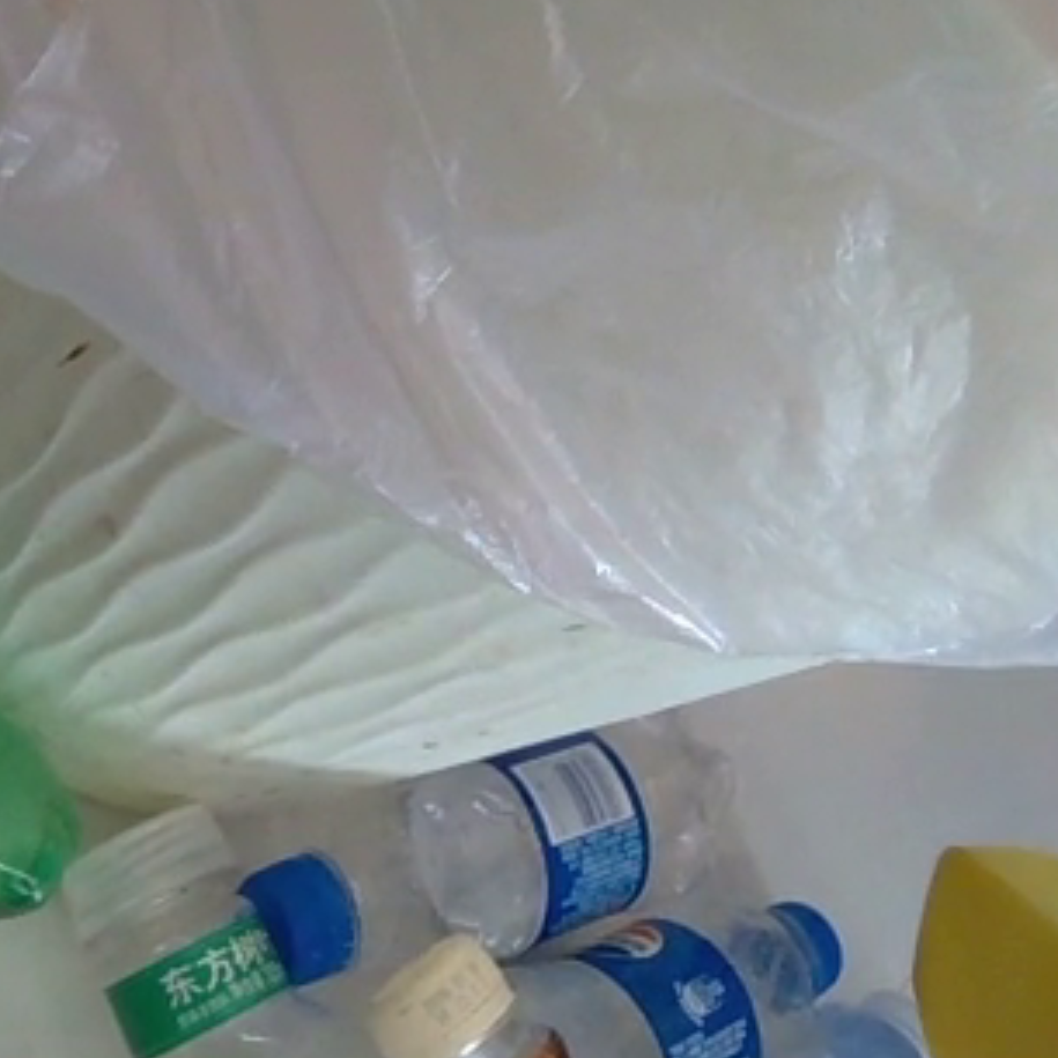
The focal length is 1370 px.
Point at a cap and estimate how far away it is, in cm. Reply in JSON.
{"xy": [449, 997], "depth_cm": 29.8}
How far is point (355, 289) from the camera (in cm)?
15.8
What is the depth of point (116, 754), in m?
0.314
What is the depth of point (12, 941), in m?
0.324
